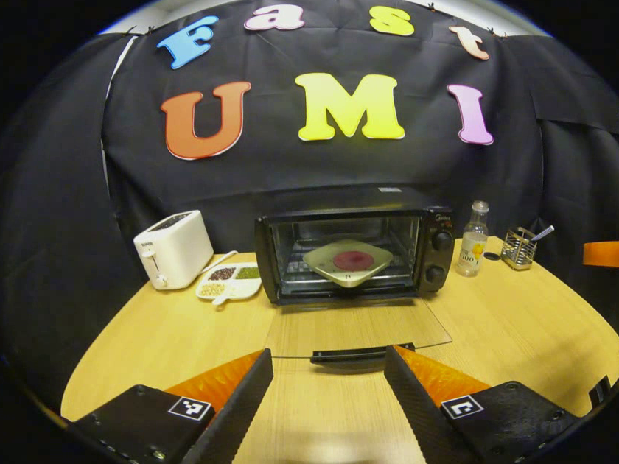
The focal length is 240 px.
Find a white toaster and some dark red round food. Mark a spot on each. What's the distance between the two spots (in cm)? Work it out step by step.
White toaster: pixel (174, 244), depth ≈ 41.7 cm
Dark red round food: pixel (354, 261), depth ≈ 43.2 cm
Difference across the image ≈ 37.4 cm
Depth difference = 43.2 - 41.7 = 1.5 cm
Distance = sqrt(difference across the image^2 + depth difference^2) = sqrt(37.4^2 + 1.5^2) = 37.4 cm
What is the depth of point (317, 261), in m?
0.43
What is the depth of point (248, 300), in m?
0.43
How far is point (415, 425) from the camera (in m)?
0.07
